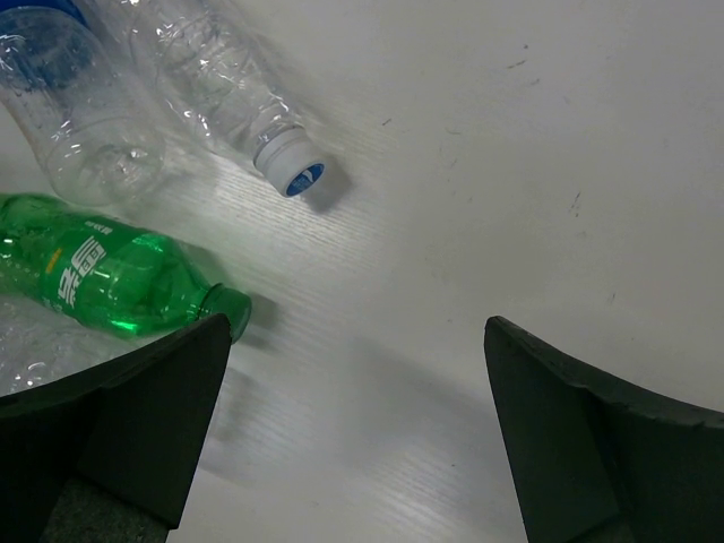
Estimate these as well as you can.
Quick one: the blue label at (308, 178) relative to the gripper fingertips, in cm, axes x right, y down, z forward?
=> (-2.7, -6.6, 8.0)
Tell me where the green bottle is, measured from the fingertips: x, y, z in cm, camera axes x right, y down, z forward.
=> (-11.9, -1.3, 7.3)
